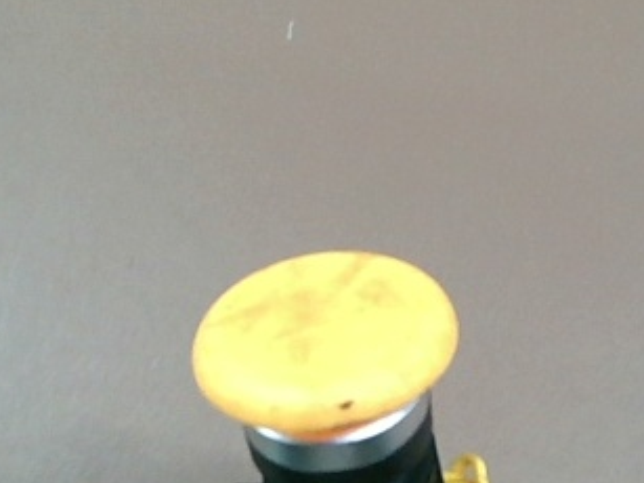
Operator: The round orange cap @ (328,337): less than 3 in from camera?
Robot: Nope
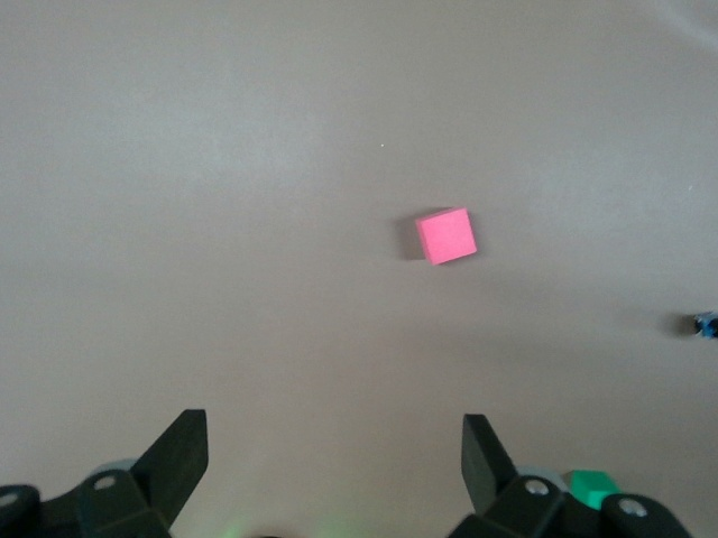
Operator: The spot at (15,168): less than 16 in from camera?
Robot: Nope
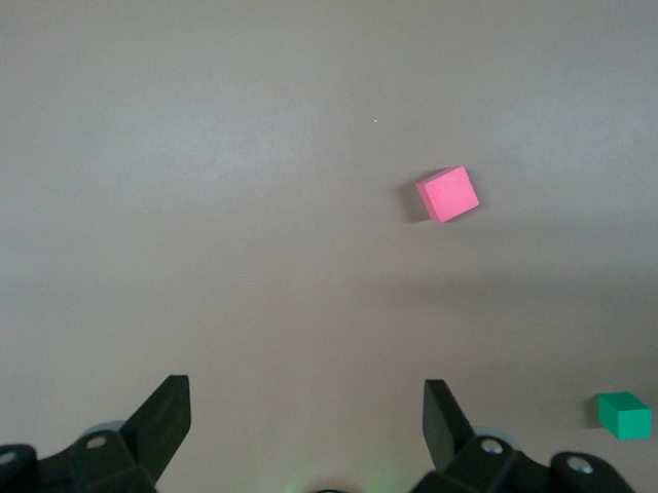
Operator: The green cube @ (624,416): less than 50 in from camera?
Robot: Yep
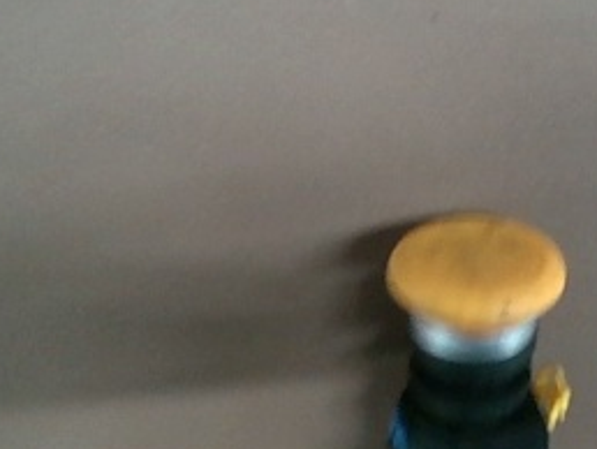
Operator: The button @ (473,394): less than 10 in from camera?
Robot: Yep
